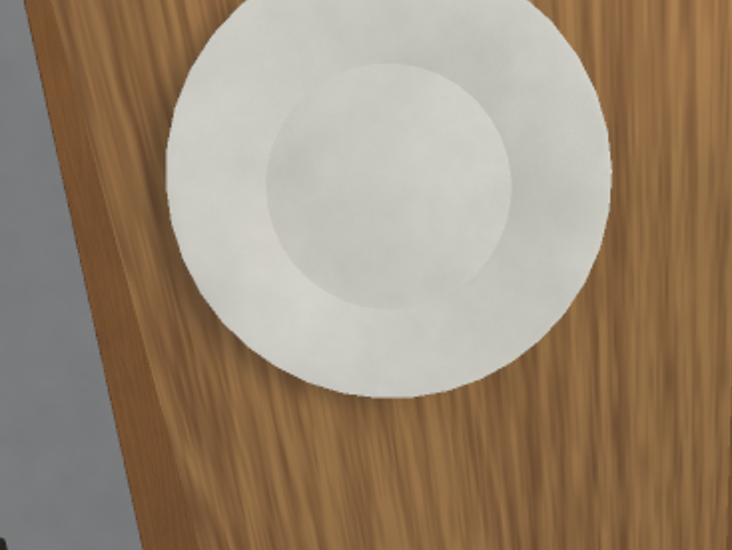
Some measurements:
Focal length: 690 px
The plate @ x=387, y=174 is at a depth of 14 in.
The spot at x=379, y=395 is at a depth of 15 in.
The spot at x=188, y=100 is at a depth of 13 in.
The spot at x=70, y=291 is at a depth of 44 in.
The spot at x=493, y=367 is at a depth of 14 in.
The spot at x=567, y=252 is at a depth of 14 in.
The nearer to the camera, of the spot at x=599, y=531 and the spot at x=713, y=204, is the spot at x=713, y=204.
